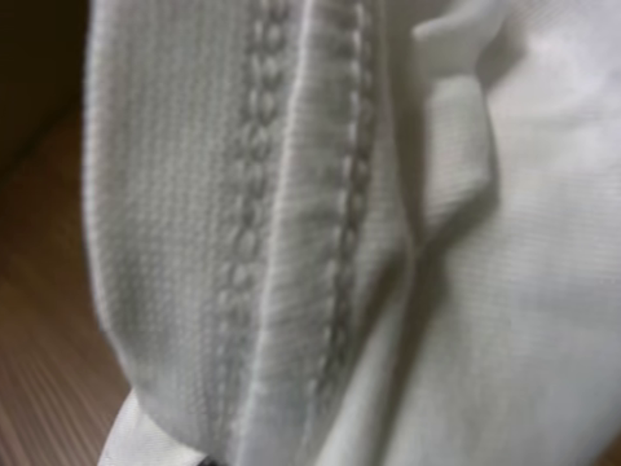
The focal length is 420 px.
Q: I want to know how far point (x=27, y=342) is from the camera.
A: 43.1 cm
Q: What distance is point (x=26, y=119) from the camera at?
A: 54.5 cm
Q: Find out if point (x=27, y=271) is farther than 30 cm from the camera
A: yep
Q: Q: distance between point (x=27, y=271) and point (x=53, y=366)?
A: 11.8 cm
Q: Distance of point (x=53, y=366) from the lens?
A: 41.1 cm
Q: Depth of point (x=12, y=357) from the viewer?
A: 42.8 cm
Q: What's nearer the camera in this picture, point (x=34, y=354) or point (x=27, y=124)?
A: point (x=34, y=354)
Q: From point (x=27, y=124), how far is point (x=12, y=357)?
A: 28.9 cm
